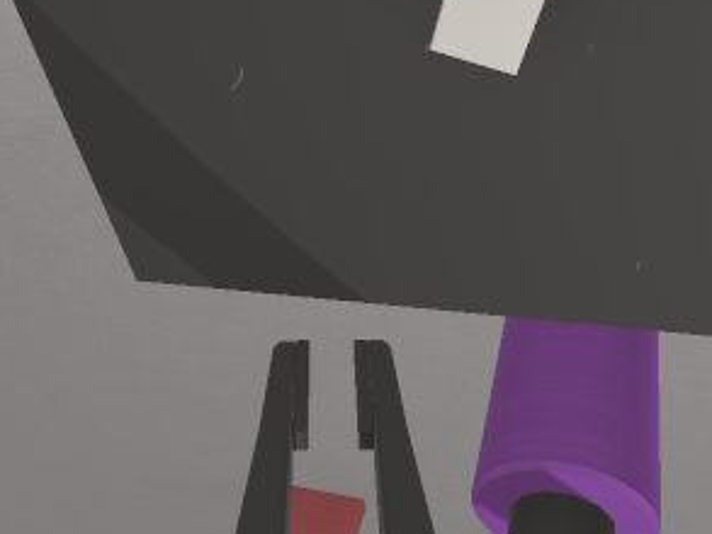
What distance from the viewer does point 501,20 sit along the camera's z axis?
196 millimetres

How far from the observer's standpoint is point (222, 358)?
5.357 feet

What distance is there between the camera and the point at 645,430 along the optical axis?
37.9 cm

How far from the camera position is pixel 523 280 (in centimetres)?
30.7

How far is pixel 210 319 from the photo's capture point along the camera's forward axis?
1553 millimetres

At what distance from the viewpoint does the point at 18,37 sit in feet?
3.93

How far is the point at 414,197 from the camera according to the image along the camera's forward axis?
29.5 centimetres

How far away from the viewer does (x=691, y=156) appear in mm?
251
